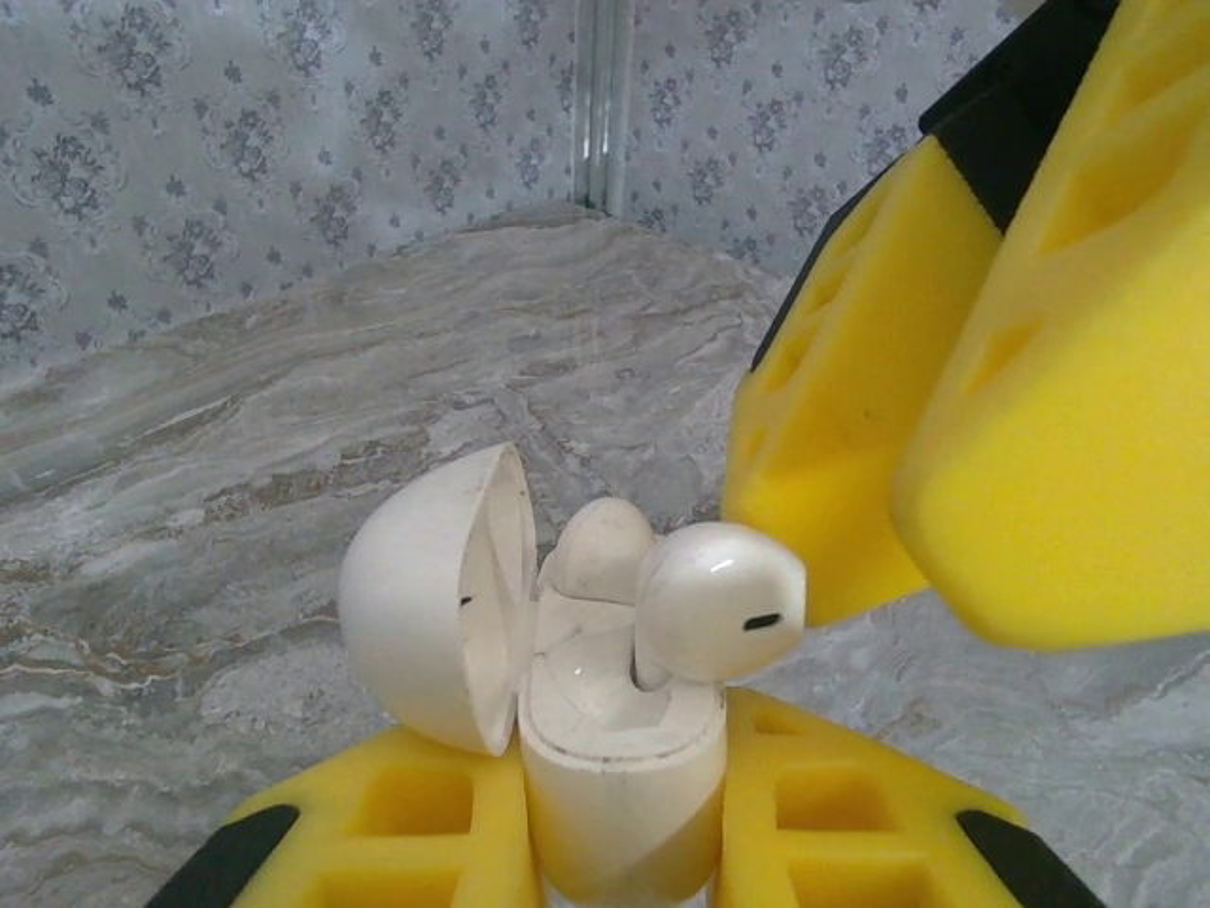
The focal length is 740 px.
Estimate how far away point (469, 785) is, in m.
0.068
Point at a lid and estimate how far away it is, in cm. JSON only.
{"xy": [439, 568], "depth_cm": 6.6}
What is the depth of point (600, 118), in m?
0.776
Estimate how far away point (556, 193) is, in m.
0.809
